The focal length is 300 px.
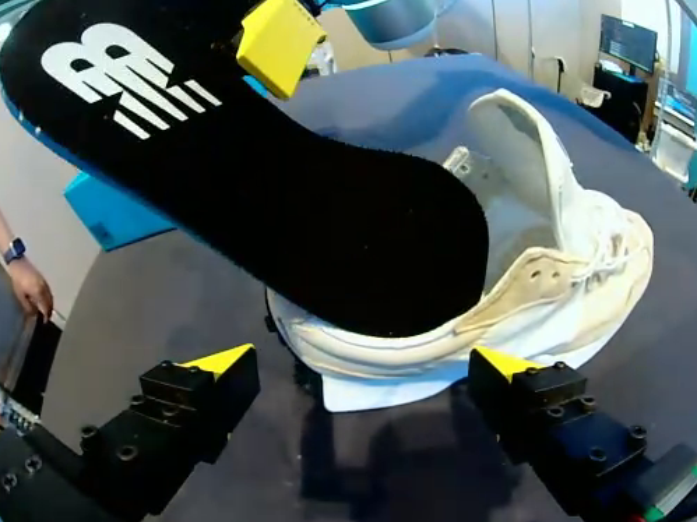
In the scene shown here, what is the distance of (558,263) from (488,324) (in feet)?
0.127

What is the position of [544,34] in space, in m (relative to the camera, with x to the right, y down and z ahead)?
(1.397, -1.614, 1.292)

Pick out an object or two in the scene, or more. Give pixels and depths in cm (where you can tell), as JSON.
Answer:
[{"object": "insole", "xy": [270, 190]}, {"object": "shoe", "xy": [549, 274], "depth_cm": 9.7}]

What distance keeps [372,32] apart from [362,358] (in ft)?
0.964

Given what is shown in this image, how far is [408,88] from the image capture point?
0.560 m

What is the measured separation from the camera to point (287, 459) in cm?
16.5

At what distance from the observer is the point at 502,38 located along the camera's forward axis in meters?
1.438

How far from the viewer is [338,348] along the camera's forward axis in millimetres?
126

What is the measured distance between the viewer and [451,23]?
1444mm

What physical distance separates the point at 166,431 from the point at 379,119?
51.5cm

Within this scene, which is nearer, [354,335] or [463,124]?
[354,335]

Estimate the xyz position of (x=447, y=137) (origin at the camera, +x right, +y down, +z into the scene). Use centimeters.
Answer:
(14.2, -17.7, 38.2)

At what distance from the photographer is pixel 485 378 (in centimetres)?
8.4

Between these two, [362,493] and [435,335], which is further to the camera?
[362,493]

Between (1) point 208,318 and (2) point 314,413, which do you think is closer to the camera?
(2) point 314,413

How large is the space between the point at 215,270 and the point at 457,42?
2167mm

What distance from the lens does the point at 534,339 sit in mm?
122

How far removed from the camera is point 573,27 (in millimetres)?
1165
